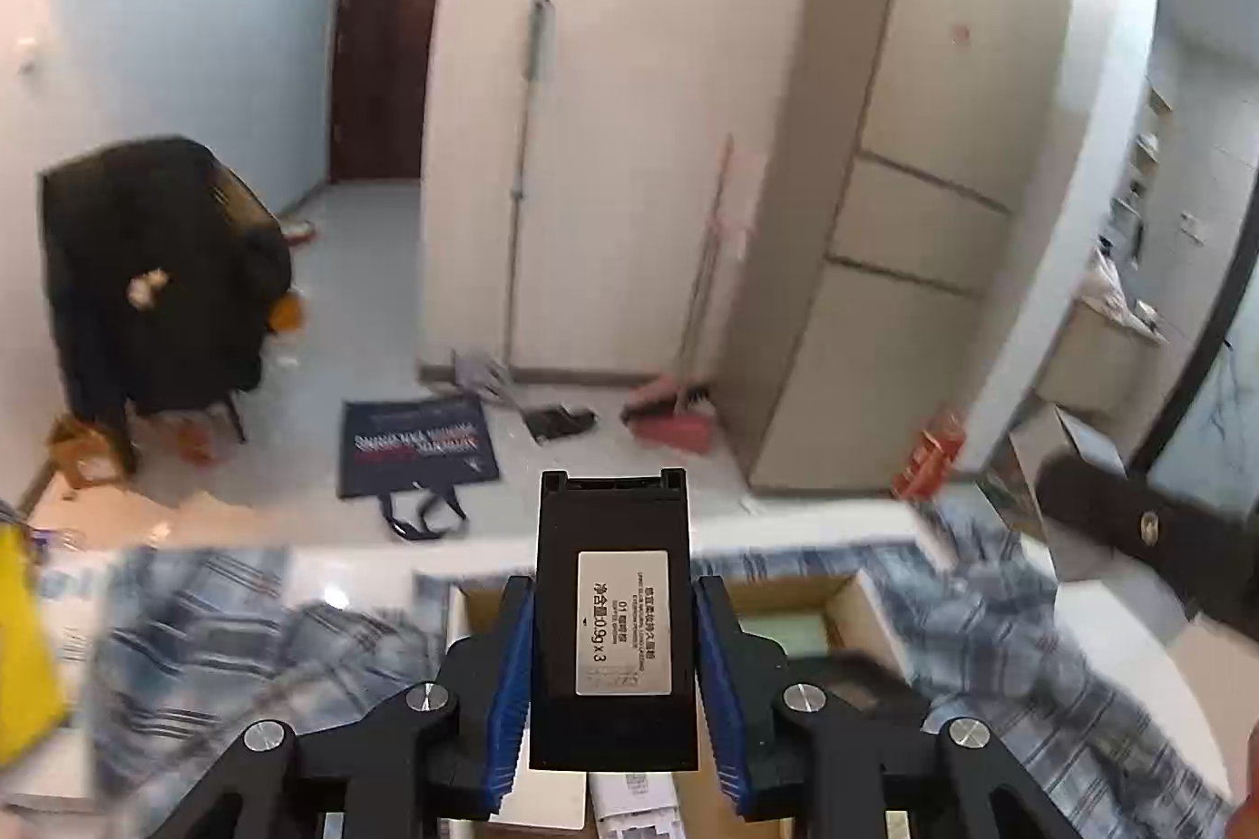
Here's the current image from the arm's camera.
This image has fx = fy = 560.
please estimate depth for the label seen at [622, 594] around 11.4 centimeters
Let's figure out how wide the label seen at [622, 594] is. around 1.9 centimeters
